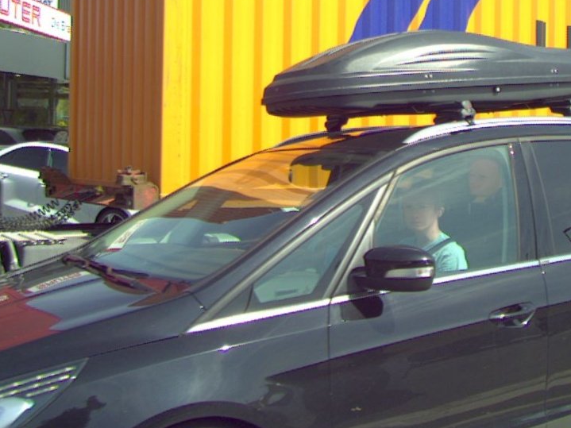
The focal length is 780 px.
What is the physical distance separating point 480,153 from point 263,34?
324 cm

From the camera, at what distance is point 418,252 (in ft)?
14.3

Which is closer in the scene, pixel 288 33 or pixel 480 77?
pixel 480 77

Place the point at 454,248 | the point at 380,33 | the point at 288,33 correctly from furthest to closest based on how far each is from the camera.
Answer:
the point at 380,33 > the point at 288,33 > the point at 454,248

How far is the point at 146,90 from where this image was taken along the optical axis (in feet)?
26.1

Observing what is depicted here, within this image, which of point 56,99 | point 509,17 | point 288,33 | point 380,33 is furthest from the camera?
point 509,17

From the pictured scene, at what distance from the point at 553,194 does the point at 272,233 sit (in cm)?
203

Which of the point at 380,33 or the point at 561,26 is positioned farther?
the point at 561,26

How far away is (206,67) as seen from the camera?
673 cm

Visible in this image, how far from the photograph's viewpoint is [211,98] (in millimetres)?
6684

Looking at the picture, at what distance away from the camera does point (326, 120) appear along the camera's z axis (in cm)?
675

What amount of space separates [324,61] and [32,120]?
248 cm

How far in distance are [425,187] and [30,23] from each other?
10.5 ft

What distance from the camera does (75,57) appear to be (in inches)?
224

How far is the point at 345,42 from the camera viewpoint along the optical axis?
6805 mm

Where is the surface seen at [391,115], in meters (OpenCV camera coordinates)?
(0.54, -0.48, 3.91)

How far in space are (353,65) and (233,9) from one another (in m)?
1.21

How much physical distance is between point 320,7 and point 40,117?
2545 mm

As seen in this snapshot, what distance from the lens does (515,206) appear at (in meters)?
3.71

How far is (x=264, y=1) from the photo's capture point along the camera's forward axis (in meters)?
6.41

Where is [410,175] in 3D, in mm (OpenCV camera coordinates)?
(761, -219, 4676)

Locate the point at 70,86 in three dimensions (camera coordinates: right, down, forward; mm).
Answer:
(-1538, -879, 5647)

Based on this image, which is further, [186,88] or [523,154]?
[186,88]
